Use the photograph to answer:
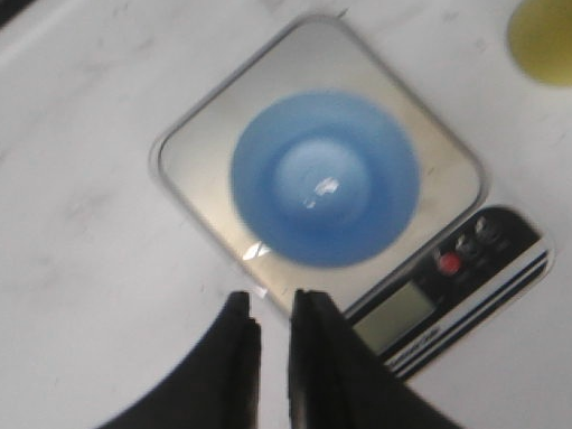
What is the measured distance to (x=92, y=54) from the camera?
1.139 feet

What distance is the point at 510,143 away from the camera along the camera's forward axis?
0.325 meters

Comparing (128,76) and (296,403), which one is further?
(128,76)

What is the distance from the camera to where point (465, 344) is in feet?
1.070

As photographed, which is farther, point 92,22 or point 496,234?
point 92,22

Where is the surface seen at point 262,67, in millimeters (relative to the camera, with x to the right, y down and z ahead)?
(-13, -80, 300)

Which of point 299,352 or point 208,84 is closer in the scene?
point 299,352

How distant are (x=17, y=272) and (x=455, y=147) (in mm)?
273

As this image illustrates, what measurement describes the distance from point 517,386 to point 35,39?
14.30 inches

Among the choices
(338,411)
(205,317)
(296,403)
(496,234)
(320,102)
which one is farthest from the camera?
(205,317)

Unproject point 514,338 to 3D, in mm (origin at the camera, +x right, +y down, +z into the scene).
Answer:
(133, 72, 324)

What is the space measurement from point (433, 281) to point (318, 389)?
224 millimetres

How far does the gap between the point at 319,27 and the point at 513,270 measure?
0.170 metres

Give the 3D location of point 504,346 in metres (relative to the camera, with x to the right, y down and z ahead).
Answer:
(0.127, 0.077, 0.325)

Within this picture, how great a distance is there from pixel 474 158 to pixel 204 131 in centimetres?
14.6

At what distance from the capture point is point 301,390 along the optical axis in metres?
0.113

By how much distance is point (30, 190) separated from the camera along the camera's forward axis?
34.7 centimetres

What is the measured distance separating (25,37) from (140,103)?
87 millimetres

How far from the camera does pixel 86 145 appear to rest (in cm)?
34.6

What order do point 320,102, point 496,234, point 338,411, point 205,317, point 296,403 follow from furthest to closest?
point 205,317 → point 496,234 → point 320,102 → point 296,403 → point 338,411

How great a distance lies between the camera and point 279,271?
0.299 meters

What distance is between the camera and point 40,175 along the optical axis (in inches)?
13.66

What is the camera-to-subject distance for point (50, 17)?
35.0cm
